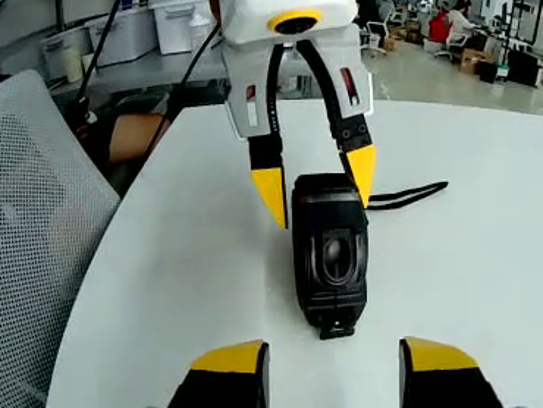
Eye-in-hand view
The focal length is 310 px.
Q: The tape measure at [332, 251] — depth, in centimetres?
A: About 17.6cm
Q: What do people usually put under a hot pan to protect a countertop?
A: A trivet or heat-proof mat
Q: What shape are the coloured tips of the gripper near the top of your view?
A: They are narrow, pointed triangles that taper downward.
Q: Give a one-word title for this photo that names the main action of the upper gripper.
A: Grasping
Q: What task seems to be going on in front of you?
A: Picking up a black object
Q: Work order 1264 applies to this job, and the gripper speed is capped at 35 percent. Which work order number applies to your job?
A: The work order number is 1264.
